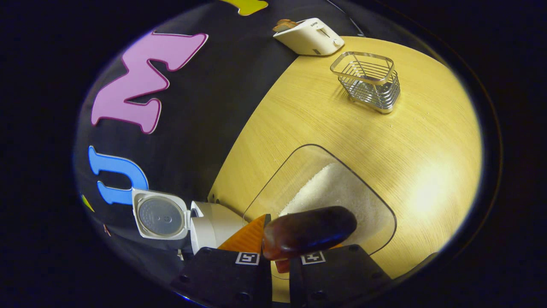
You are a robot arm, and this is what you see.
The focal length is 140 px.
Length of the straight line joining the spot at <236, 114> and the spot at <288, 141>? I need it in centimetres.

The distance is about 24.7 centimetres.

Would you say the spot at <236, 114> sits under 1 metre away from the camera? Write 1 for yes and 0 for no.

1

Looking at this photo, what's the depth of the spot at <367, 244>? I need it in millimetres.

Close to 158 millimetres.

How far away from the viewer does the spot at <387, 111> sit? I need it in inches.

Close to 6.5 inches.

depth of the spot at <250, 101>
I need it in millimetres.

About 474 millimetres from the camera.

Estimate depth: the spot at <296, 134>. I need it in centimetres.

Depth: 35.6 centimetres.

